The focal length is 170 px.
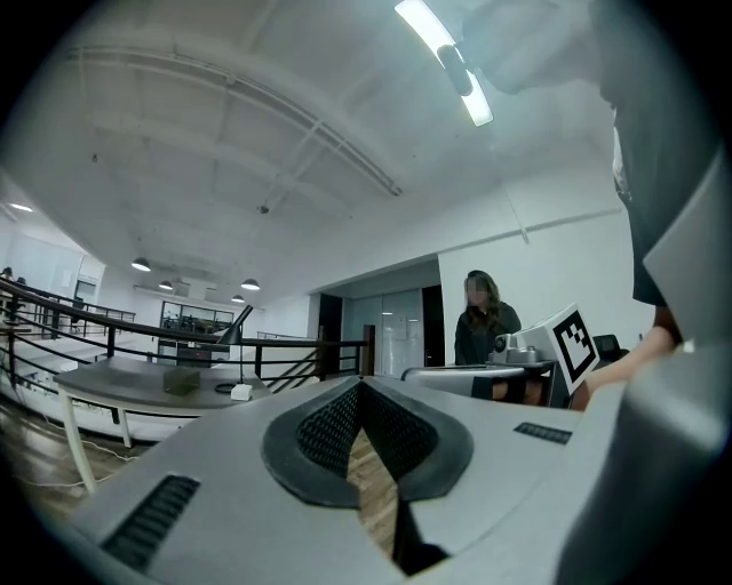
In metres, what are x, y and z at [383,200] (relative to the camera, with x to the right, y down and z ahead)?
(0.389, -1.718, 2.917)

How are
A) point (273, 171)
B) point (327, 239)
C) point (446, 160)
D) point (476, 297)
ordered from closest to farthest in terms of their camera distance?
1. point (476, 297)
2. point (446, 160)
3. point (273, 171)
4. point (327, 239)

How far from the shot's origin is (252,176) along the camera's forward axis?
93.28 inches

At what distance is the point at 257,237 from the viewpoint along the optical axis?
4.165m

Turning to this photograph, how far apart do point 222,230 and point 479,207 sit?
5501 mm

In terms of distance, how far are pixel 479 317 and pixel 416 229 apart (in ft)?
5.621

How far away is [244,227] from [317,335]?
3.515 metres

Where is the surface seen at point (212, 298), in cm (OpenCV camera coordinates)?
(-586.4, 18.1, 549.7)

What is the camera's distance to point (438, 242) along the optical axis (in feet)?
6.876

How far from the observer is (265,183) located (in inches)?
101.10

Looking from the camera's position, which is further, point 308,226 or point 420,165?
point 308,226

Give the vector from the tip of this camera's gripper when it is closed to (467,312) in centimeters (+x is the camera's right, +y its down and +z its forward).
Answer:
(75.6, 8.1, 103.4)

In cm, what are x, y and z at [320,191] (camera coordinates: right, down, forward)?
(-78.7, -195.2, 294.0)

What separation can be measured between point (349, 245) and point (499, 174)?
2738 millimetres

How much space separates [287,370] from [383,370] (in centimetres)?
270.8

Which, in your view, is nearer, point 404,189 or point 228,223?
point 404,189

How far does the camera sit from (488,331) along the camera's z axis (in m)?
0.979

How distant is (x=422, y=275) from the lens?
418.2 centimetres

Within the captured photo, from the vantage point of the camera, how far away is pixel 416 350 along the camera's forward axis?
407.4cm

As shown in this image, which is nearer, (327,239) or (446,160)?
(446,160)

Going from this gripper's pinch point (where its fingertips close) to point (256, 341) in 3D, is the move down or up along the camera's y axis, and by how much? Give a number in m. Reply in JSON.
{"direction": "down", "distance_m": 0.423}

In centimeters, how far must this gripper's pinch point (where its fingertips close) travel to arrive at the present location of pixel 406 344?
452.4

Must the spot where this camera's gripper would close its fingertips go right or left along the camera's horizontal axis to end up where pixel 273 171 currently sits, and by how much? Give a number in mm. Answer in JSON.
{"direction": "left", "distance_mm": 1483}

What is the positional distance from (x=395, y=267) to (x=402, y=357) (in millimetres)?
2703

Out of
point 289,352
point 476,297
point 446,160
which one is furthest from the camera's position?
point 289,352

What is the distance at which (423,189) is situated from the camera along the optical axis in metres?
2.394

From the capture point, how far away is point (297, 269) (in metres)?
4.655
